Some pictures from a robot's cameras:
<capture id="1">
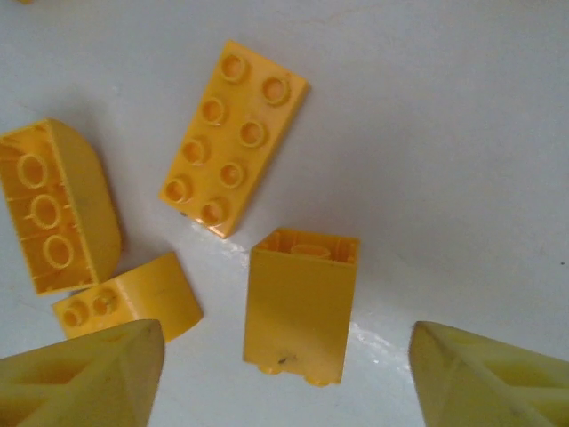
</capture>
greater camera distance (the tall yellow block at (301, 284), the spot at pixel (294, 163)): The spot at pixel (294, 163).
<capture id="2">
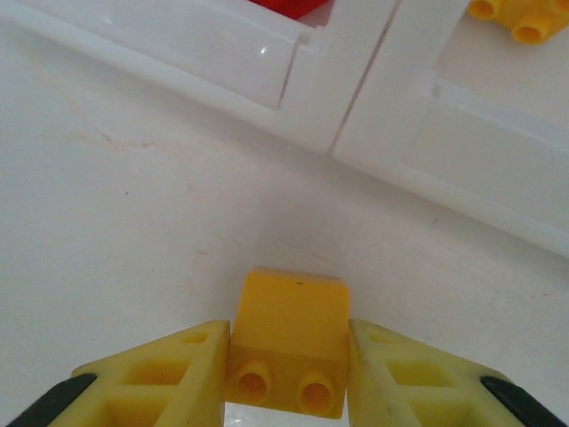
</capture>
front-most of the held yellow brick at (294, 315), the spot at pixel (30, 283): The held yellow brick at (294, 315).
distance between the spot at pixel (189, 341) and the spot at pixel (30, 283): 81 mm.
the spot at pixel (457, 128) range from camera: 75 mm.
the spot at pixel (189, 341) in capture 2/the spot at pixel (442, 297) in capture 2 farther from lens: The spot at pixel (442, 297) in capture 2.
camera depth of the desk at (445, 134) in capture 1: 115 mm.
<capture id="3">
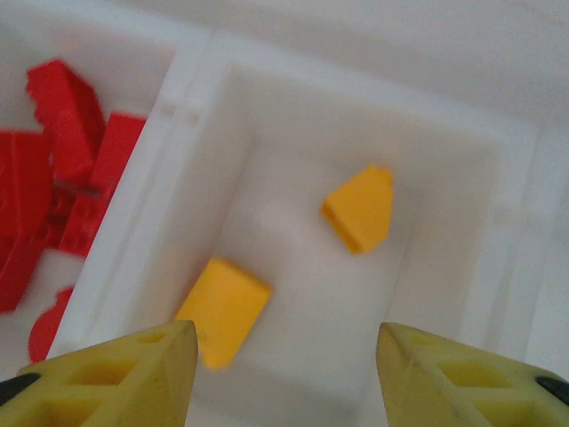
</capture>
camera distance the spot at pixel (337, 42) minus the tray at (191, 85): 85 mm.
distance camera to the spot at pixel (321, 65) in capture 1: 120 mm.
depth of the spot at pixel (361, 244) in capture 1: 127 mm.
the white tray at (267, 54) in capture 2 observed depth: 78 mm.
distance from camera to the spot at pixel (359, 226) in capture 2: 118 mm.
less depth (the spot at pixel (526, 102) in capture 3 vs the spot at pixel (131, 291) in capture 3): The spot at pixel (131, 291) in capture 3.
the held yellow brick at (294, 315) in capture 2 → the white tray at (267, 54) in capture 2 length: 67 mm.
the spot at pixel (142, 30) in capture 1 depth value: 134 mm.
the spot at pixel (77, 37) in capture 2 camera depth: 89 mm.
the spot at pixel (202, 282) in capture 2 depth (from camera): 120 mm.
